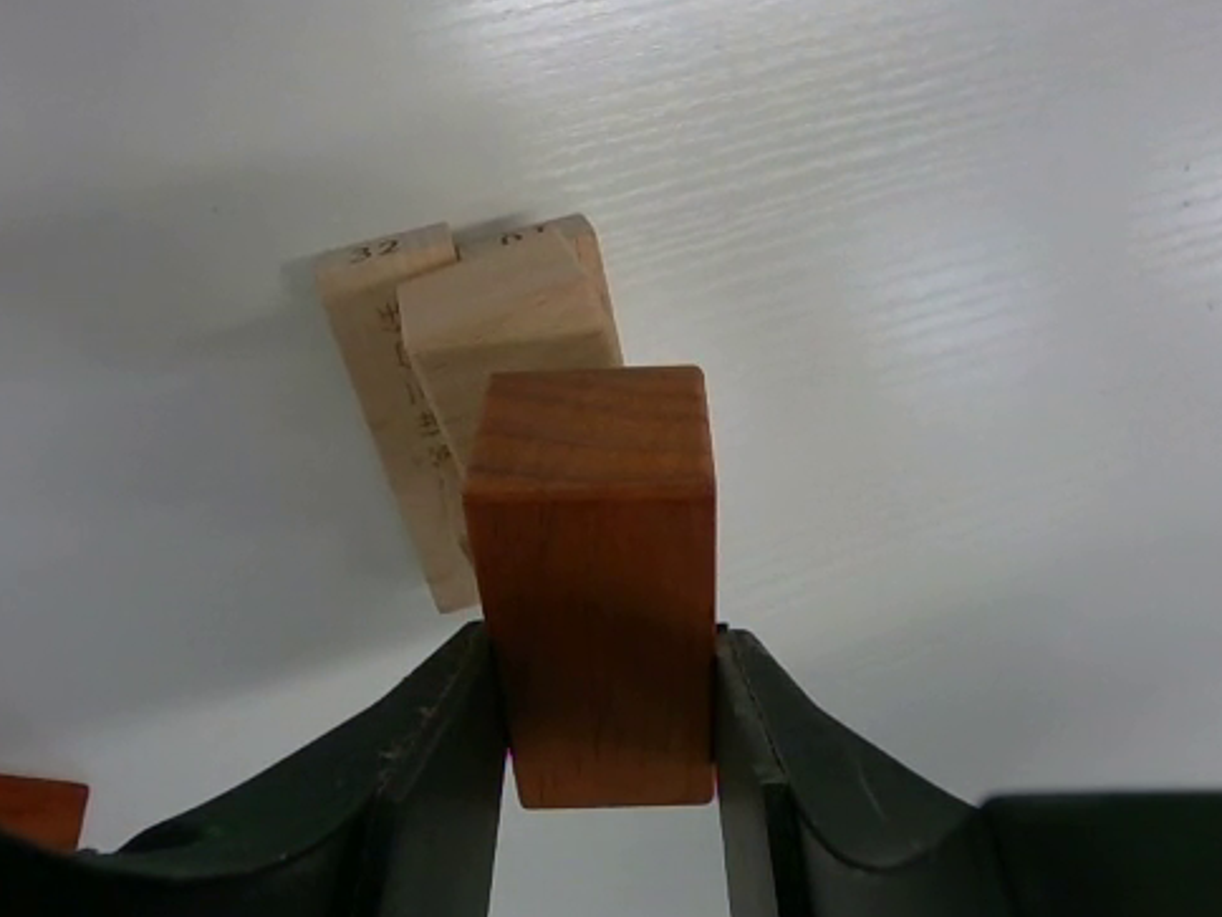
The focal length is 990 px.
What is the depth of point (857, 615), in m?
0.253
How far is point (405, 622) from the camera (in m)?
0.221
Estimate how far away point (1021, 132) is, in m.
0.198
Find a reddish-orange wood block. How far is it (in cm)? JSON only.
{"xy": [592, 579], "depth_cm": 12.2}
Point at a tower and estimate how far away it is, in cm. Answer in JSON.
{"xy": [455, 390], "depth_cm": 15.0}
